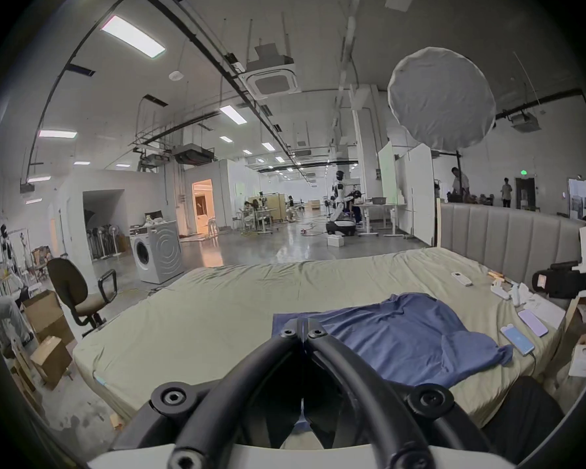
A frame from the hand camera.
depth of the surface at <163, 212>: 21.9 ft
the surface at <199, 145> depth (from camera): 21.6 ft
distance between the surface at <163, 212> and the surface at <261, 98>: 20.2 ft
